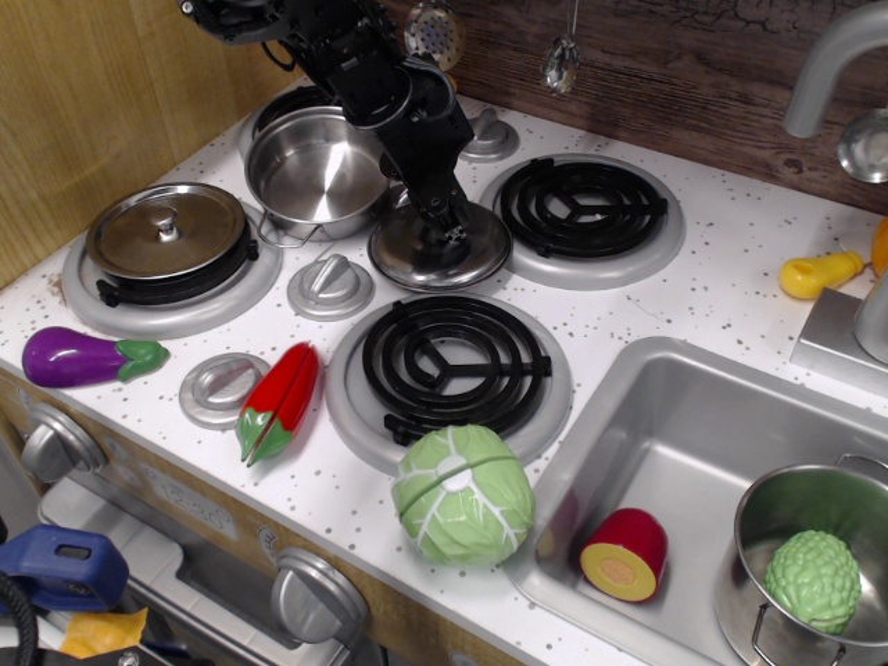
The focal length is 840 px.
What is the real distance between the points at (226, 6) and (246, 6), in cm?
0.7
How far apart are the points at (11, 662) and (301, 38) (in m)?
0.283
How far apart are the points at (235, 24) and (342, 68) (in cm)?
7.8
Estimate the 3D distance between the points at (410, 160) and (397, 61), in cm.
5.5
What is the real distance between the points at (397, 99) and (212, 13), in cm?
12.2
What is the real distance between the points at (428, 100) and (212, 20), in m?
0.135
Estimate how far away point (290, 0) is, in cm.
34.1
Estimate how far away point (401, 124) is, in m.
0.442
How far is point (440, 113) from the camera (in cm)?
44.5
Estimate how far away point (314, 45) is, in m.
0.390
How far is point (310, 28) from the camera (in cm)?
37.2
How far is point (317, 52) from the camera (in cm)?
43.3
